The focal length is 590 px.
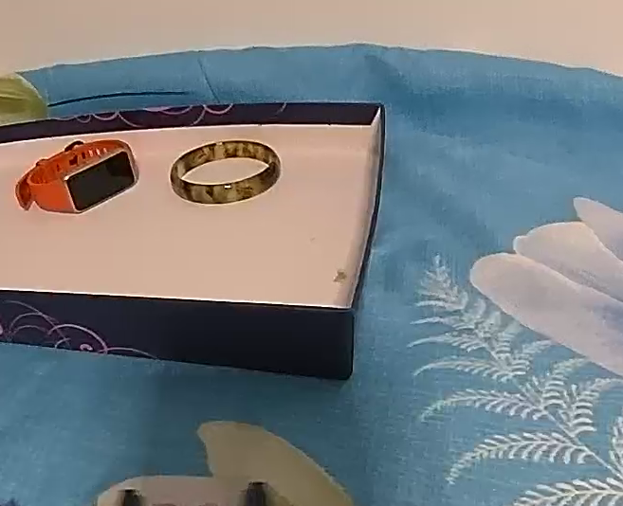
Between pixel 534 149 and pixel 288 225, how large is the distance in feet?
0.587

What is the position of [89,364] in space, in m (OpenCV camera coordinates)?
(-0.086, 0.042, 0.211)

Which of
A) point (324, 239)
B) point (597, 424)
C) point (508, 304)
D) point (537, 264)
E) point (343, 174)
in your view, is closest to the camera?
point (597, 424)

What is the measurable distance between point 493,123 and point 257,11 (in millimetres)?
182

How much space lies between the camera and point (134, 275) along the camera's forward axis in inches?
10.15

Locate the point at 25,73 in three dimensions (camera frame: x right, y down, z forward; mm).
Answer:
(-236, -166, 444)

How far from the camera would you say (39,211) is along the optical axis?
1.036 ft

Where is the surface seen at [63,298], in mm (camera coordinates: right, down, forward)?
(-91, 15, 200)

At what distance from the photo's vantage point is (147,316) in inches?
7.80

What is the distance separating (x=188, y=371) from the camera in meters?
0.206

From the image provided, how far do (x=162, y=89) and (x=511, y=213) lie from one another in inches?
10.55

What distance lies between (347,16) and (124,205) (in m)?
0.211

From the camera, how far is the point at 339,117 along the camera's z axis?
1.112ft

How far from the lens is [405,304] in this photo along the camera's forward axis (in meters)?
0.235

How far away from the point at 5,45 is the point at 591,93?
1.530 ft

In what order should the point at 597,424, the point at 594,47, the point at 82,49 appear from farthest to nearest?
the point at 82,49 → the point at 594,47 → the point at 597,424

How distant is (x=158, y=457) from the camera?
6.88 inches

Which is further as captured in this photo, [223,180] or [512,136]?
[512,136]

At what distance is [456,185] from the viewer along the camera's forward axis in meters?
0.310

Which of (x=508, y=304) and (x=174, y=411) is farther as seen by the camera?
(x=508, y=304)

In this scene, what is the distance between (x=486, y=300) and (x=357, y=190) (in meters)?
0.103

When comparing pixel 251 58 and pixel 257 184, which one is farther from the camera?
pixel 251 58

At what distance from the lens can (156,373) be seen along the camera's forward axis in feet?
0.675
